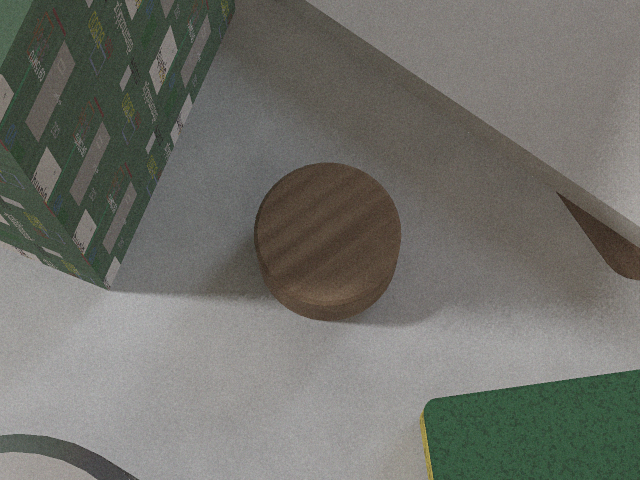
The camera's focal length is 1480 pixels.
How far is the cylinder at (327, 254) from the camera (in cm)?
42.2
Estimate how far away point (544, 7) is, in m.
0.43
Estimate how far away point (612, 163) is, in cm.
41.7
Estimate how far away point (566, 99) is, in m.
0.42
